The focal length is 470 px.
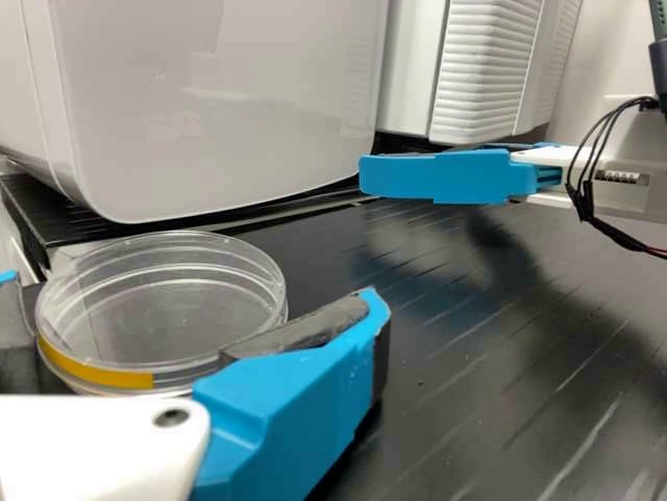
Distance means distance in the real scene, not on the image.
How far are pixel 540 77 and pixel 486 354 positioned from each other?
441 millimetres

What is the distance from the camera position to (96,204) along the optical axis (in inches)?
10.21

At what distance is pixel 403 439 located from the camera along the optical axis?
15.7 centimetres

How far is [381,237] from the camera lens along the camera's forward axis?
0.325 m

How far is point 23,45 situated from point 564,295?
1.034ft

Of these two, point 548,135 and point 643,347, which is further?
point 548,135

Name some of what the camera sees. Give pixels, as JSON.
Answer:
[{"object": "dish", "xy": [162, 312]}]

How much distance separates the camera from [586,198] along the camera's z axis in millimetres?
247

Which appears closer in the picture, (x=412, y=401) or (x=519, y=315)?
(x=412, y=401)

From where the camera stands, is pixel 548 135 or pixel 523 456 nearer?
pixel 523 456

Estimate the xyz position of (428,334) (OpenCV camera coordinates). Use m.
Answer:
(0.045, 0.040, 0.216)

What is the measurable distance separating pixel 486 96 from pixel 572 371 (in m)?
0.303

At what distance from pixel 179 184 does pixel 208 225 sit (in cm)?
4.4

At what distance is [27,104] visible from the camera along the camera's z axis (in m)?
0.259

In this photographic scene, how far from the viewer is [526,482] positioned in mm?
144

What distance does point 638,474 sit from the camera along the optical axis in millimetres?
150

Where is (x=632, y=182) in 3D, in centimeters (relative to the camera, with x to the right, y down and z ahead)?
(16.0, -3.4, 25.0)

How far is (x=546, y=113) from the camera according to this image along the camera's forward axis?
2.037 feet
